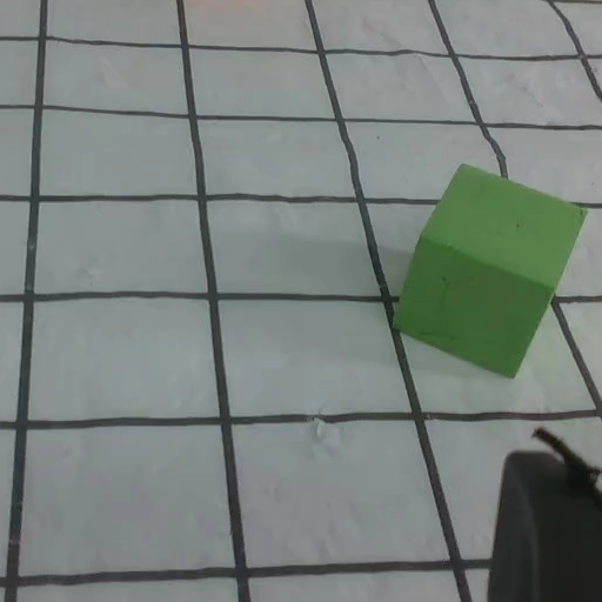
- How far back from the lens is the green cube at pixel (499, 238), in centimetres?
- That's 26.8 centimetres.
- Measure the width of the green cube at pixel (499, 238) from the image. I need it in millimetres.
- I'd say 35 millimetres.
